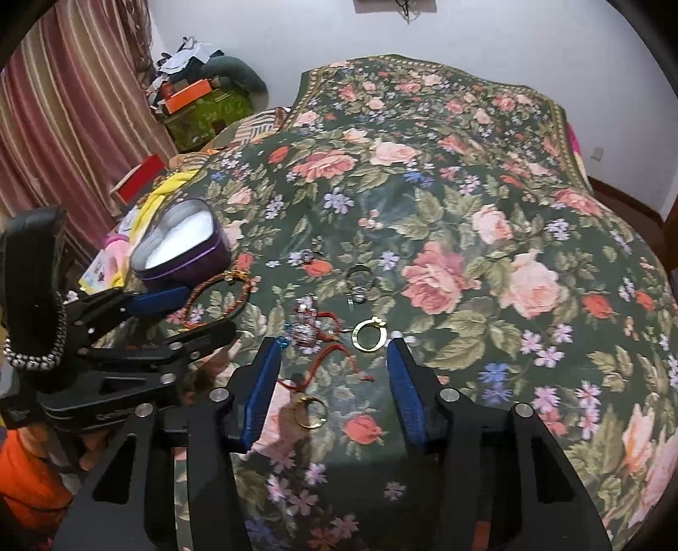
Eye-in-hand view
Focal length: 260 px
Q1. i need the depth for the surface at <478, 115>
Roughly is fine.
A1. 43 cm

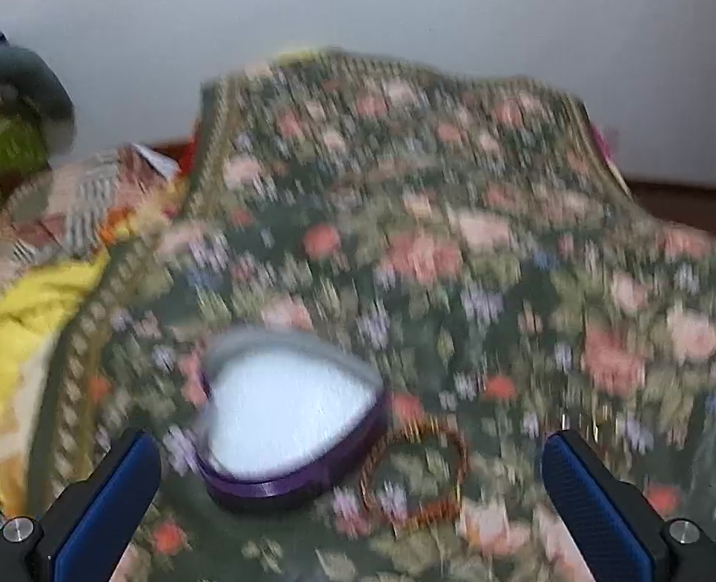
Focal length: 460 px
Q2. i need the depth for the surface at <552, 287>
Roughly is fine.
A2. 31 cm

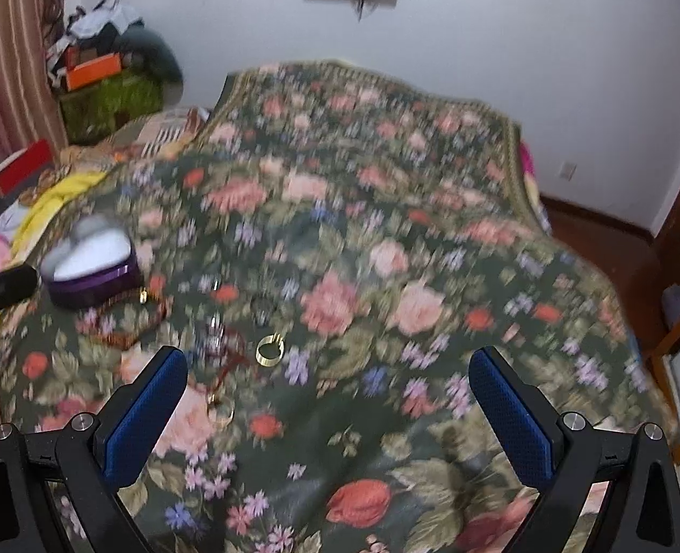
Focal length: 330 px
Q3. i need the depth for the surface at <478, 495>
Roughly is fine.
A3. 12 cm

